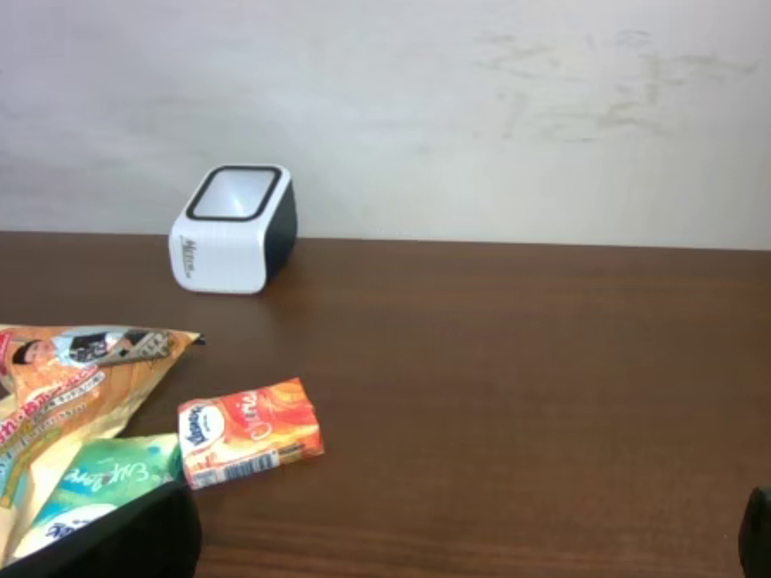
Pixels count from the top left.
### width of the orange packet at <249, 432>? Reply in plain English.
The width across the orange packet at <249, 432> works out to 1.9 inches.

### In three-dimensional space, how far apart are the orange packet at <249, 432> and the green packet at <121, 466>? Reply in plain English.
Measured in 3D, the distance from the orange packet at <249, 432> to the green packet at <121, 466> is 2.5 inches.

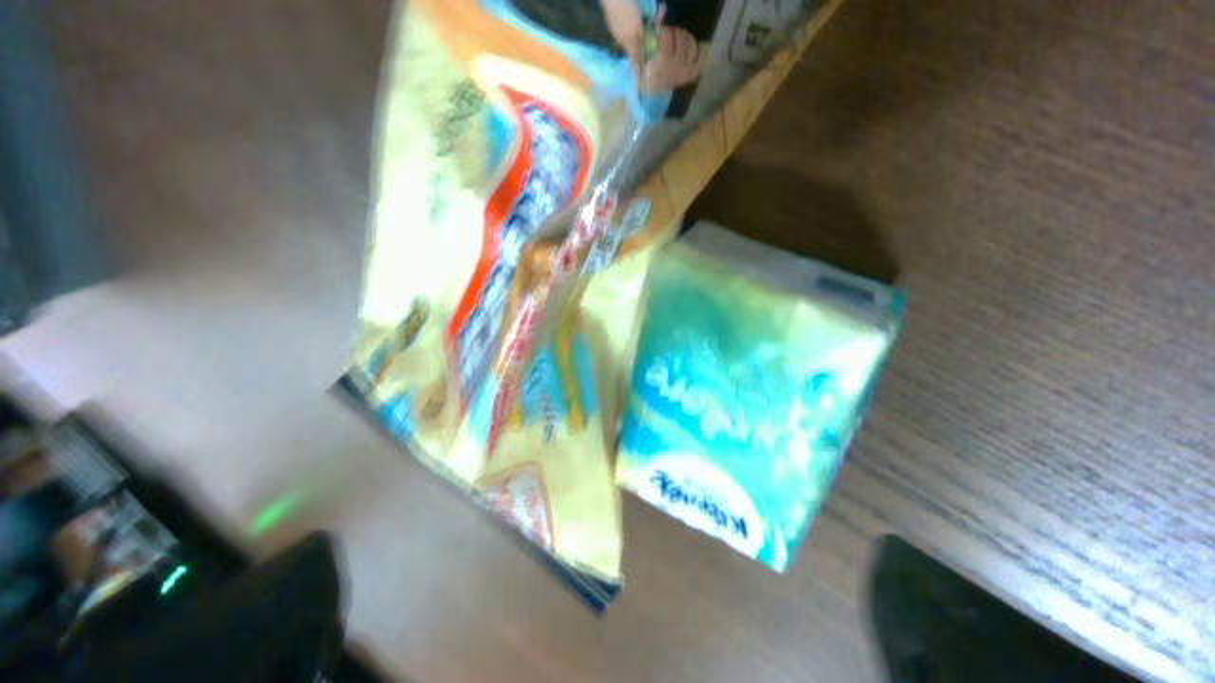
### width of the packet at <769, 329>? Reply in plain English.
The width across the packet at <769, 329> works out to 2.0 inches.

